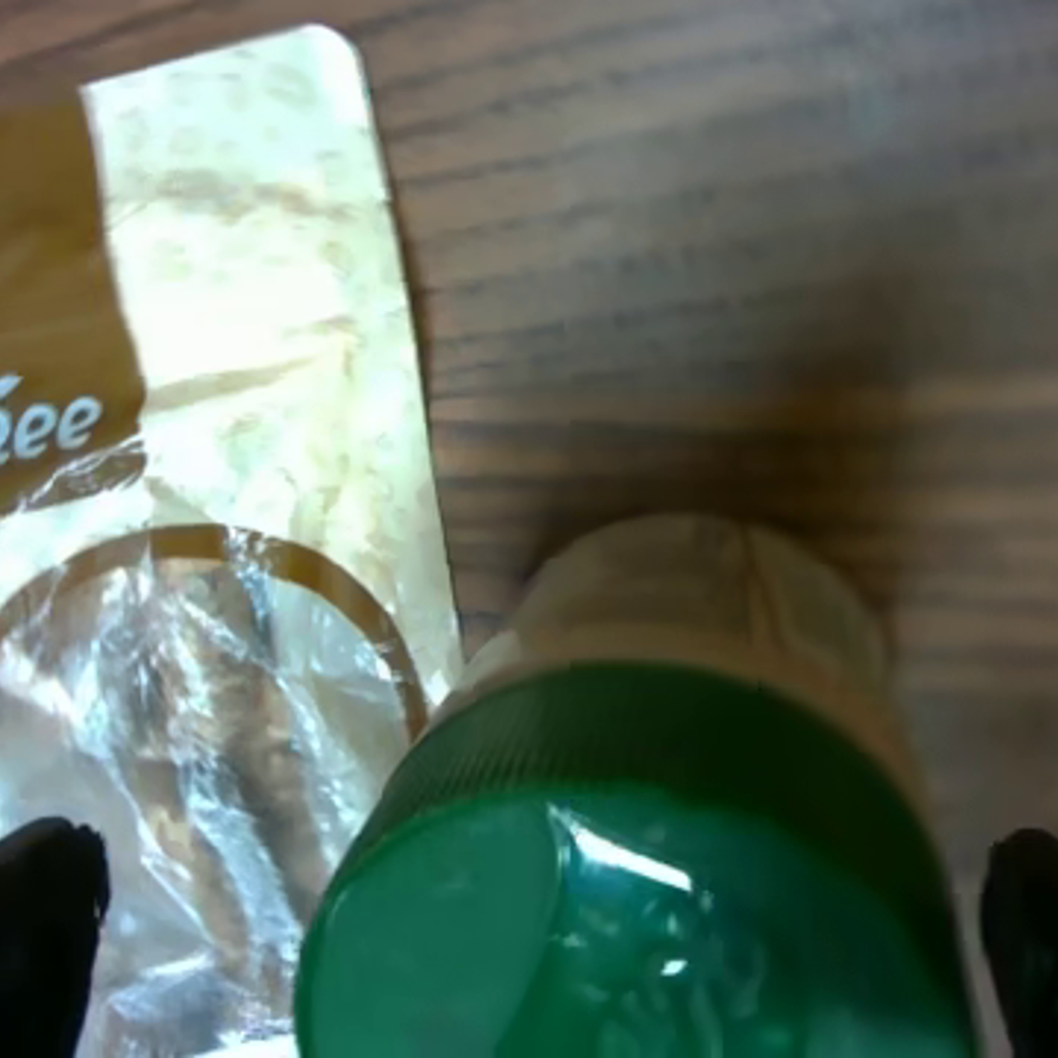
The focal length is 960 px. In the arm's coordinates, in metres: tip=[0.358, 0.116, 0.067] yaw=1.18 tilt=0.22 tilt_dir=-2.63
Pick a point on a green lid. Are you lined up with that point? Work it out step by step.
Green lid: at (630, 886)
Where the gripper would land: (559, 875)
Error right in the image ≈ 0.009 m
Error up in the image ≈ 0.012 m
Image right, in the arm's axes = (cos(yaw), sin(yaw)) = (cos(1.18), sin(1.18)) = (0.381, 0.925)
Image up, in the arm's axes = (-sin(yaw), cos(yaw)) = (-0.925, 0.381)
Move = error right · image right + error up · image up = 0.009 · (0.381, 0.925) + 0.012 · (-0.925, 0.381) = (-0.008, 0.013) m
New position = tip + move = (0.358, 0.116) + (-0.008, 0.013) = (0.350, 0.129) m
Distance to move = √((-0.008)² + 0.013²) = 0.015 m
Lined up (within 0.02 m)? 0.015 < 0.02, so yes
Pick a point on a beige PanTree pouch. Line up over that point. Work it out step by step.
Beige PanTree pouch: at (74, 442)
Where the gripper would land: (559, 875)
Error right in the image ≈ -0.089 m
Error up in the image ≈ 0.030 m
Image right, in the arm's axes = (cos(yaw), sin(yaw)) = (cos(1.18), sin(1.18)) = (0.381, 0.925)
Image up, in the arm's axes = (-sin(yaw), cos(yaw)) = (-0.925, 0.381)
Move = error right · image right + error up · image up = -0.089 · (0.381, 0.925) + 0.030 · (-0.925, 0.381) = (-0.062, -0.071) m
New position = tip + move = (0.358, 0.116) + (-0.062, -0.071) = (0.296, 0.045) m
Distance to move = √((-0.062)² + (-0.071)²) = 0.094 m
Already lined up (within 0.02 m)? 0.094 ≥ 0.02, so no
